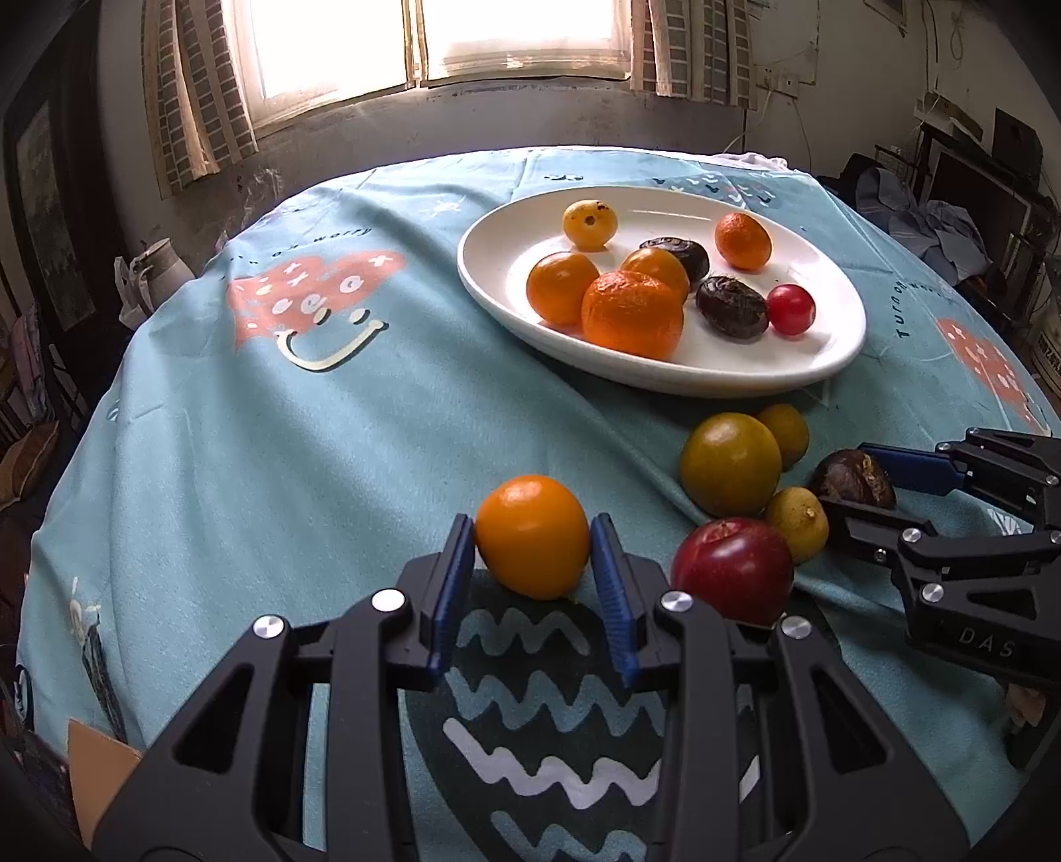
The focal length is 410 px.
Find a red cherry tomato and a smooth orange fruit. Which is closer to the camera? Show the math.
Red cherry tomato: pixel (790, 306), depth ~ 18.6 cm
Smooth orange fruit: pixel (532, 531), depth ~ 11.1 cm
Depths: 11.1 < 18.6
Answer: smooth orange fruit
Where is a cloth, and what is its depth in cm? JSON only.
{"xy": [230, 486], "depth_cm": 15.0}
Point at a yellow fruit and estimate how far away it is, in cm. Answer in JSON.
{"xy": [731, 459], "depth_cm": 12.3}
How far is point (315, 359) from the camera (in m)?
0.209
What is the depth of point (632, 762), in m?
0.084
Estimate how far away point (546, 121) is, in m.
0.862
